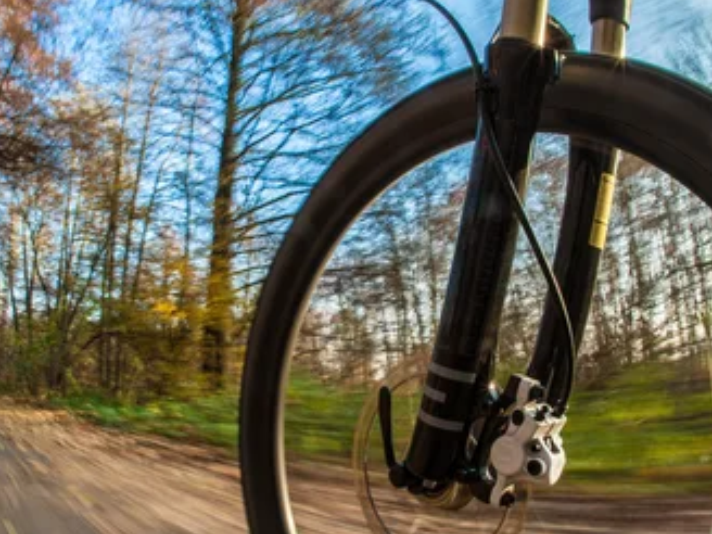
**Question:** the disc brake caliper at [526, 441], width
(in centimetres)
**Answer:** The estimated width of the disc brake caliper at [526, 441] is 5.3 centimetres.

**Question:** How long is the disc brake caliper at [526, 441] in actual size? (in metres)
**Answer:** Taking its longest dimension, the disc brake caliper at [526, 441] measures about 0.081 metres.

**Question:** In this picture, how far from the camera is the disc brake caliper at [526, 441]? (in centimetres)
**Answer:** From the viewpoint of this photo, the disc brake caliper at [526, 441] is 73.3 centimetres away.

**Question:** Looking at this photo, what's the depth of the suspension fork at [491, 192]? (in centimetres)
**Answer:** The depth of the suspension fork at [491, 192] is 76.2 centimetres.

